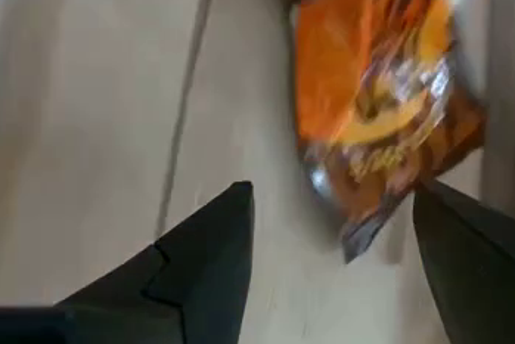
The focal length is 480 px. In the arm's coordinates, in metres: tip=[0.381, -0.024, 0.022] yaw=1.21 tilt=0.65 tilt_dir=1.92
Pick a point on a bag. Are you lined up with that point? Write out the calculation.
Bag: at (382, 84)
Where the gripper would land if it went straight down: (274, 195)
Error right in the picture ≈ 0.029 m
Error up in the picture ≈ 0.032 m
Picture right, in the arm's axes = (cos(yaw), sin(yaw)) = (cos(1.21), sin(1.21)) = (0.353, 0.936)
Picture up, in the arm's axes = (-sin(yaw), cos(yaw)) = (-0.936, 0.353)
Move = error right * picture right + error up * picture up = 0.029 * (0.353, 0.936) + 0.032 * (-0.936, 0.353) = (-0.020, 0.038) m
New position = tip + move = (0.381, -0.024) + (-0.020, 0.038) = (0.361, 0.014) m
Distance to move = sqrt((-0.020)^2 + 0.038^2) = 0.043 m
Lined up (within 0.02 m)? 0.043 >= 0.02, so no
